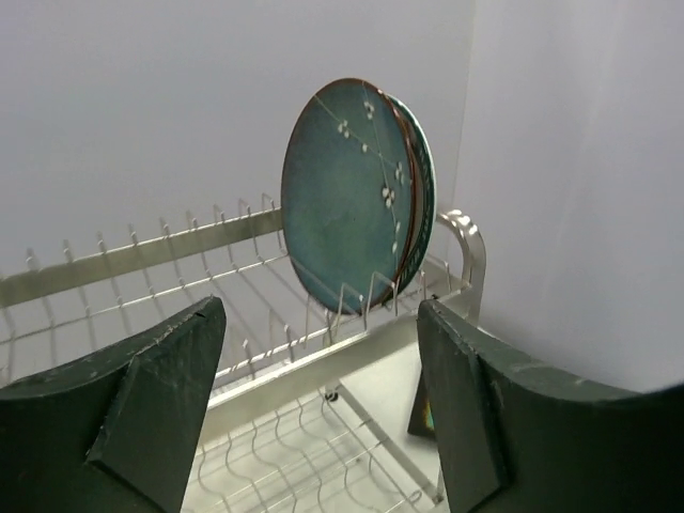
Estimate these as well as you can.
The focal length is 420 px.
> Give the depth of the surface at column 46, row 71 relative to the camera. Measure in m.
0.446 meters
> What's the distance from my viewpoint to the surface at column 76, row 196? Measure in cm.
50.0 centimeters
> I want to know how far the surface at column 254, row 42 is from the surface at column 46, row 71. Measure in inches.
9.7 inches
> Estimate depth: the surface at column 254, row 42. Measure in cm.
55.2 centimeters
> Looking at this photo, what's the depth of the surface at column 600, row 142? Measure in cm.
61.6 centimeters
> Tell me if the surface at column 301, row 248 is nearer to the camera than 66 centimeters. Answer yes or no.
yes
